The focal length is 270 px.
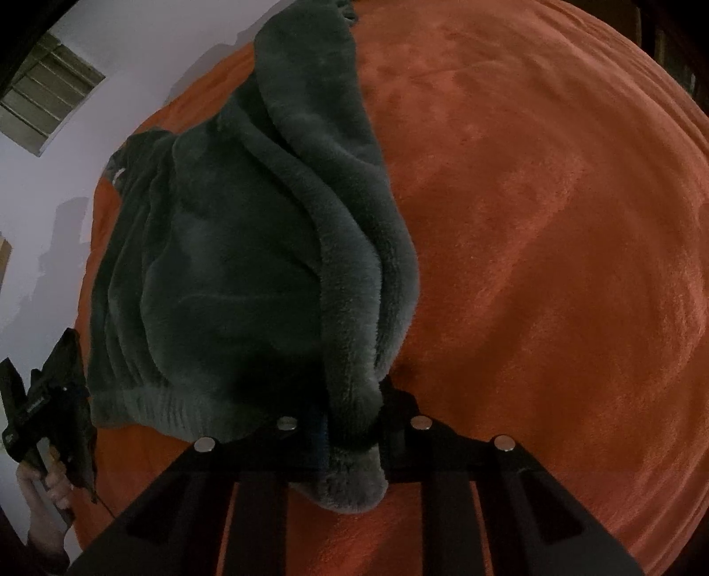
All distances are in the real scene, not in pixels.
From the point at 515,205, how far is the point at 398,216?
0.063 m

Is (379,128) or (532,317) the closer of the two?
(532,317)

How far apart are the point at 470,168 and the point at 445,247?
5.5cm

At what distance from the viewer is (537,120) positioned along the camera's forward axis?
122 mm

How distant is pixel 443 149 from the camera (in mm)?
143

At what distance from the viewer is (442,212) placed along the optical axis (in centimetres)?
13.1

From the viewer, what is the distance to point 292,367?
13.4cm

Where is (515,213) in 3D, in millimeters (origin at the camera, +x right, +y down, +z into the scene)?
(79, -44, 115)

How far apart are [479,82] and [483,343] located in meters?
0.205

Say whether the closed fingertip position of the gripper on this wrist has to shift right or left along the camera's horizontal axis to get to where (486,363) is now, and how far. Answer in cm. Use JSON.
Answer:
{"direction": "right", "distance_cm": 5.4}

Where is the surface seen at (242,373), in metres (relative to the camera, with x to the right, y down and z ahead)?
(-0.065, 0.040, 0.140)

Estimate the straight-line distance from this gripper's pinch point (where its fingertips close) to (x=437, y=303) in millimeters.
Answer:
51

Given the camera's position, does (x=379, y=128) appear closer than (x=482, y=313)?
No

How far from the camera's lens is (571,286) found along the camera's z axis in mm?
97

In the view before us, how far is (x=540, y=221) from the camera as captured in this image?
4.33 inches

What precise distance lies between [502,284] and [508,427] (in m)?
0.064

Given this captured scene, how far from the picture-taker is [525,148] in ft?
0.399

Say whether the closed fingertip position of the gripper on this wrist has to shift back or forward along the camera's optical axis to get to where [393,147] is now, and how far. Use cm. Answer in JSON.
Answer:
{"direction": "forward", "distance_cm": 2.9}

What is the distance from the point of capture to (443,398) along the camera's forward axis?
10.7 centimetres

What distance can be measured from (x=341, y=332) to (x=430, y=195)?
88 mm

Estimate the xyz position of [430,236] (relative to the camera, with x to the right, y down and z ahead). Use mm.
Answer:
(36, -33, 130)

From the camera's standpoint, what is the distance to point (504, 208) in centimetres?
11.8

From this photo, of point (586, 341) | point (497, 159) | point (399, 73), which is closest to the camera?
point (586, 341)

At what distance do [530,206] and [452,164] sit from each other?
52 millimetres

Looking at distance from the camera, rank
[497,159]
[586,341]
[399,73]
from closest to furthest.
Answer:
[586,341] → [497,159] → [399,73]

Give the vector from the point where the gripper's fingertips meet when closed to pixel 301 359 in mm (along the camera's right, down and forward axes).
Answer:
(-30, -7, 5)

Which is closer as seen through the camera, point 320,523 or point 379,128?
point 320,523
